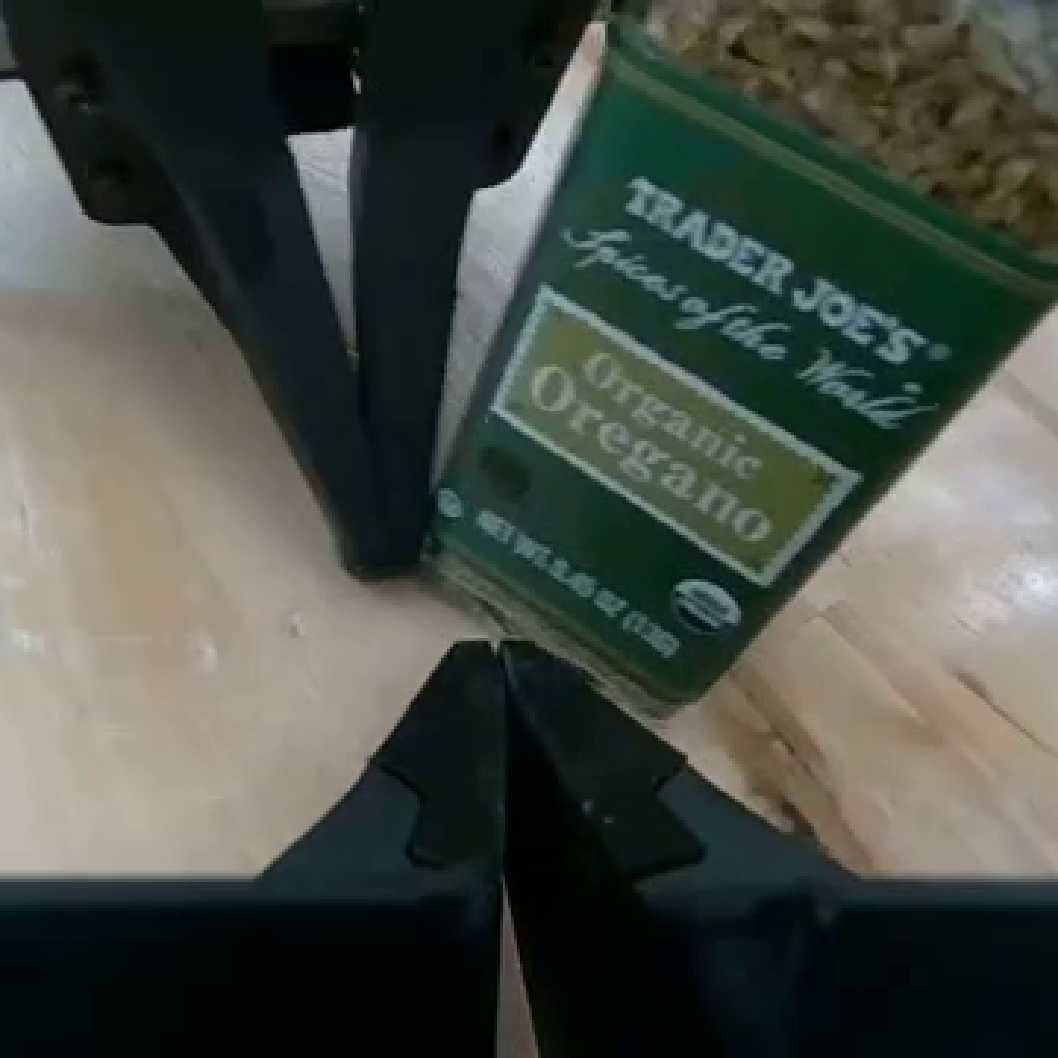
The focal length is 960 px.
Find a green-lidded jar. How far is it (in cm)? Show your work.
Pixel: (800, 265)
Endpoints: (601, 80), (966, 399)
Span in the image = √((966 - 601)² + (399 - 80)²) = 485 px
Actual span ≈ 4.0 cm
Distance = focal length × actual span / span in the image = 960 × 4.0 / 485 = 7.9 cm
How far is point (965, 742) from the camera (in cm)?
13.6
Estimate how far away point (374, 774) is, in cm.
7.1
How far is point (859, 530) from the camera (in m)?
0.162
